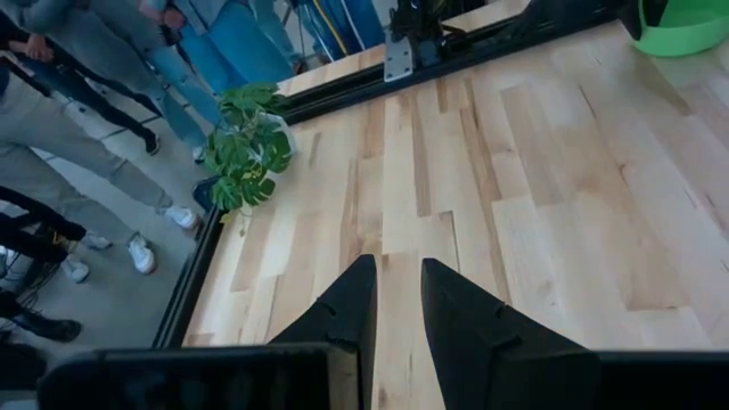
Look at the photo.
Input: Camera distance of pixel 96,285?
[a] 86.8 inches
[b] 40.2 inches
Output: [a]
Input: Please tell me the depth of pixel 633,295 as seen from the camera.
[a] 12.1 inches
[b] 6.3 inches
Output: [a]
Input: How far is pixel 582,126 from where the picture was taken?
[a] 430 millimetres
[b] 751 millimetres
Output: [a]
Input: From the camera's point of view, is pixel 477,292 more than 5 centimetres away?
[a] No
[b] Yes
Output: [b]
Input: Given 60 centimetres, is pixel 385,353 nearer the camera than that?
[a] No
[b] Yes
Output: [b]
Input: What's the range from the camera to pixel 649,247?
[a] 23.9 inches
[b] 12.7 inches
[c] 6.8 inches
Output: [b]
